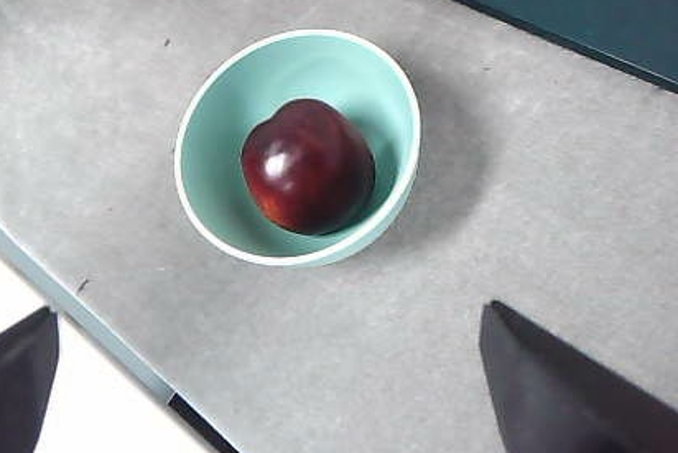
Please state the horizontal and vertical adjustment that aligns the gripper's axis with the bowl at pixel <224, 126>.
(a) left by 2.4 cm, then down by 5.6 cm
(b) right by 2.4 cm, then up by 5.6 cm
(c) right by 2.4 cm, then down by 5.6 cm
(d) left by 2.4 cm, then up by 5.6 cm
a
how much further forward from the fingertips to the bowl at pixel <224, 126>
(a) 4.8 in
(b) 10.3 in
b
